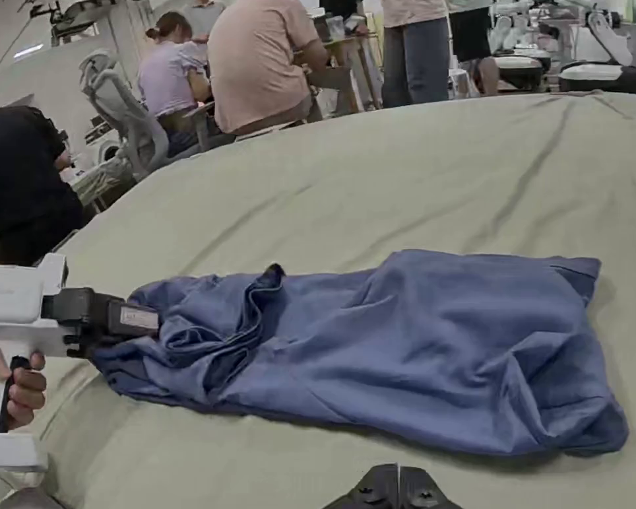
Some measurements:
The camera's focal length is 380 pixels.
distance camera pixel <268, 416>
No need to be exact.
~25 centimetres

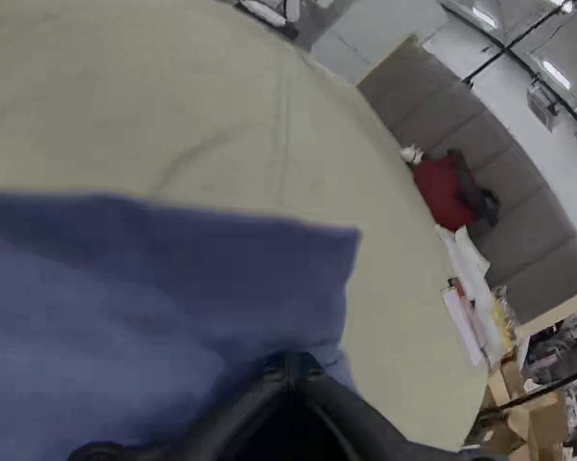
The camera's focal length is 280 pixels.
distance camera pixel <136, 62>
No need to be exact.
~20 centimetres

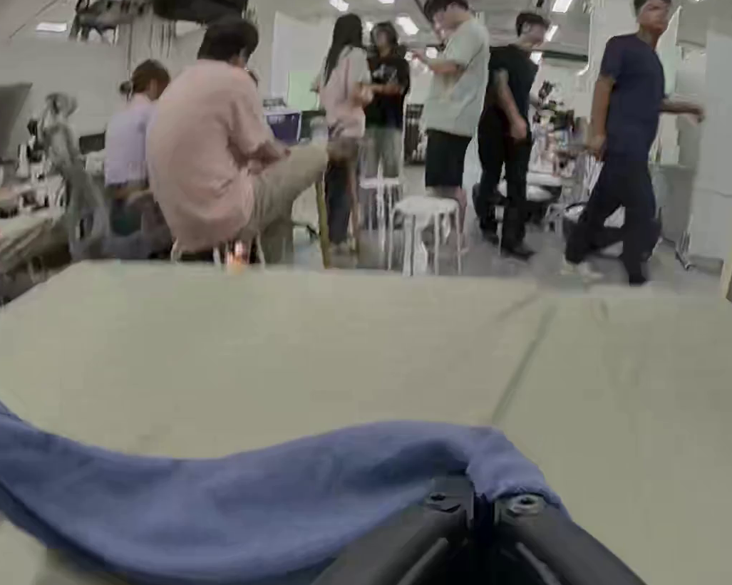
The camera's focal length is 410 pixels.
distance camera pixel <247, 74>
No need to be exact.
~133 centimetres

